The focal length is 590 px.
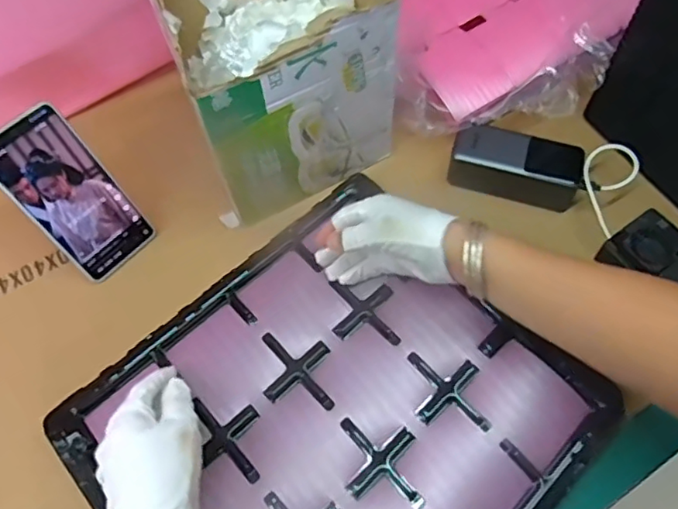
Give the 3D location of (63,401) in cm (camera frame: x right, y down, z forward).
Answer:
(-23.7, 12.5, 52.8)

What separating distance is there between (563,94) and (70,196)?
497mm

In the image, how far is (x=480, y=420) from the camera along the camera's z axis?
1.665ft

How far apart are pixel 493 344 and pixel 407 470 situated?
0.132 metres

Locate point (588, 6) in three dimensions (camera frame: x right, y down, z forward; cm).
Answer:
(28.2, -28.0, 63.4)

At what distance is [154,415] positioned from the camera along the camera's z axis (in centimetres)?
46.8

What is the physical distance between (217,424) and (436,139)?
14.13 inches

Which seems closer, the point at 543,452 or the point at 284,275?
the point at 543,452

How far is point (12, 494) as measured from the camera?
0.508m

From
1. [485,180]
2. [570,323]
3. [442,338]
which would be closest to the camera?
[570,323]

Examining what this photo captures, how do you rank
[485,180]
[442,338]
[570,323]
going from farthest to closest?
[485,180]
[442,338]
[570,323]

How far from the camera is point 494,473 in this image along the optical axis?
48.6 cm

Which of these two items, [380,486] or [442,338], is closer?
[380,486]

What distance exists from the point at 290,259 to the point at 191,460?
0.217 meters

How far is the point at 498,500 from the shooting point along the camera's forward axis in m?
0.478

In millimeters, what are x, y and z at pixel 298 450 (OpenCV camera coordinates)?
(-33, 163, 508)

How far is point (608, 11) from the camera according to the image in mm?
618

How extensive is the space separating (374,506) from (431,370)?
0.392 ft

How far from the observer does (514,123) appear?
605 mm

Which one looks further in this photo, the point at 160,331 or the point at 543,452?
the point at 160,331

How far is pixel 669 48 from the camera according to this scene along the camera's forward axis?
1.744 feet

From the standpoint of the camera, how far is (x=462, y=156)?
589 millimetres

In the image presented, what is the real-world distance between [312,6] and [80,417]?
1.392ft
